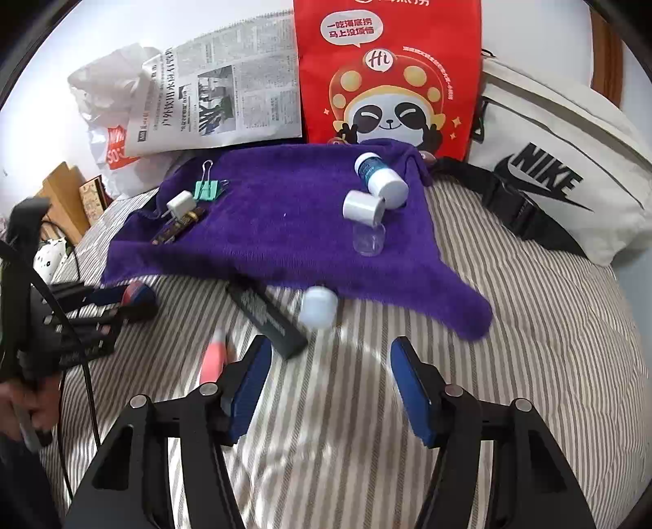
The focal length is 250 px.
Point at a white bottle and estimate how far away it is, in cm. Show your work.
Pixel: (319, 307)
Endpoints: (314, 331), (322, 287)
Apparent span = √((322 - 314)² + (331 - 287)²) = 45 px
True span ≈ 3.0 cm
Distance from the camera = focal length · true span / apparent span = 250 · 3.0 / 45 = 16.7 cm
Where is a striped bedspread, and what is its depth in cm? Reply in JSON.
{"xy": [530, 326], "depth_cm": 15.4}
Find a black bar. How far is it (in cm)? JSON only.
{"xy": [267, 320], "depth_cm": 16.5}
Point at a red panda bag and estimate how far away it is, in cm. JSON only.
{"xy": [387, 73], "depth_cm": 22.3}
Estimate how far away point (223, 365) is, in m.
0.147
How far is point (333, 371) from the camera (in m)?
0.150
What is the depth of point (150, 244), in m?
0.191
